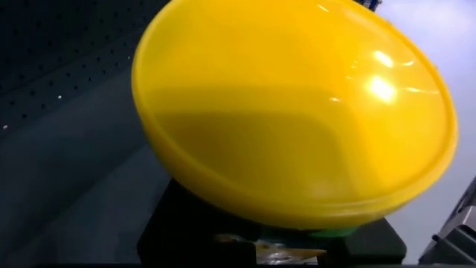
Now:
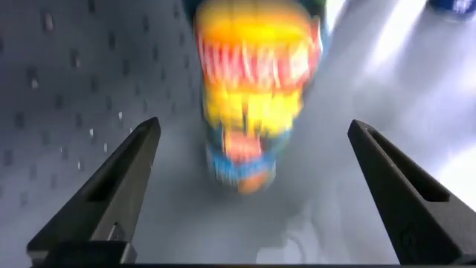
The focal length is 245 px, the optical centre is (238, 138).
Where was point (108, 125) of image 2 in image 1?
[92, 67]
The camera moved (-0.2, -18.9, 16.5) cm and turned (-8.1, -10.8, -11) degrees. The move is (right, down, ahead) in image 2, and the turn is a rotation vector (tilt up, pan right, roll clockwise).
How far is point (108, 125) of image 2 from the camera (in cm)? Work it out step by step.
In image 1: (92, 67)
Lens distortion: small
Without the rotation = (92, 67) rotated by (8.1, 10.8, 11) degrees = (161, 13)
Disparity in y = 13 - 125 = -112 px
Pixels from centre = 13 - 138 = -125 px
Depth = (focal length * move down - pixels from centre * move ahead) / disparity = (245 * (-18.9) - (-125) * 16.5) / (-112) = (-4630.5 - (-2062.5)) / (-112) = -2568 / (-112) = 22.9 cm
